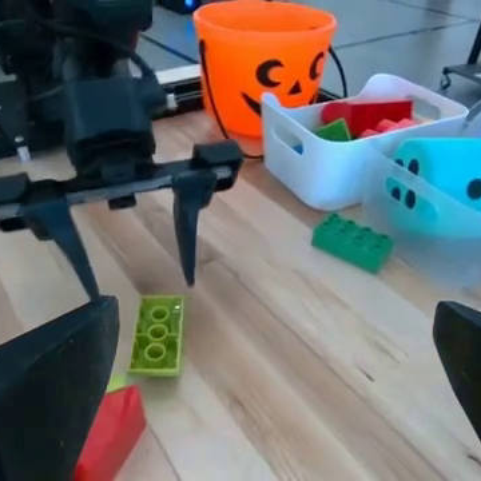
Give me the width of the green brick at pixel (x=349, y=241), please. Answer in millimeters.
34 millimeters wide.

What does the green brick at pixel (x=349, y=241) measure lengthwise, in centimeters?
6.5 centimeters, roughly.

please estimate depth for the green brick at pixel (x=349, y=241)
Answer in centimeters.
I'd say 37.9 centimeters.

